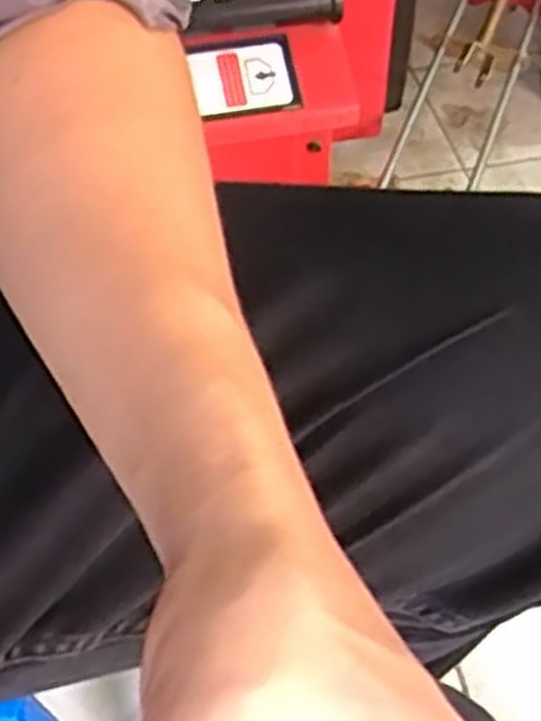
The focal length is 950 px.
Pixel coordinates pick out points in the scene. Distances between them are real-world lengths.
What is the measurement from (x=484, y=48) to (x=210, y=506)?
911 millimetres

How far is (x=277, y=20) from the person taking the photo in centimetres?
75.3

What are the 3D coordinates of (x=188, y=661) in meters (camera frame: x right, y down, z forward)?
(-0.015, 0.055, 0.173)

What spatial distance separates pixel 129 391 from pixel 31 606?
130 mm

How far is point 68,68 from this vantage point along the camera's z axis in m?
0.28

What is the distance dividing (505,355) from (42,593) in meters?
0.18

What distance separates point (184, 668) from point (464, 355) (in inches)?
6.42

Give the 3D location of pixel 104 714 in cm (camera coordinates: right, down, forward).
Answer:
(-11.9, 25.5, 69.0)

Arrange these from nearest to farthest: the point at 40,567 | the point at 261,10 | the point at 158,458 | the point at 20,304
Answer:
the point at 158,458, the point at 20,304, the point at 40,567, the point at 261,10

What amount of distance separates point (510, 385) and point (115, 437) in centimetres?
13.0

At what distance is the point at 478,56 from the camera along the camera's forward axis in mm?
1020

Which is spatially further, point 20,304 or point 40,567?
point 40,567

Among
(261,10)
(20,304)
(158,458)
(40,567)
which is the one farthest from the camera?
(261,10)

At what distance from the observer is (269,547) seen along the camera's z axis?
0.20 meters

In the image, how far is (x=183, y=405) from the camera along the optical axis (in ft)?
0.75

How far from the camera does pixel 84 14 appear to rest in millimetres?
295

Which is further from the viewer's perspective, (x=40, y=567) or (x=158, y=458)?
(x=40, y=567)

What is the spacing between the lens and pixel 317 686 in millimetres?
176

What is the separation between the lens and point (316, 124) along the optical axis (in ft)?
2.50

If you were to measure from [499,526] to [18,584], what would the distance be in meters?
0.17

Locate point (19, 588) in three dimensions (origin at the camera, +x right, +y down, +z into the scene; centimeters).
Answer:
(-8.6, 7.8, 32.9)

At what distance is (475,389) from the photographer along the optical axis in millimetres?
305

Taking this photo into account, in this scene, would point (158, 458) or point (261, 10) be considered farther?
point (261, 10)
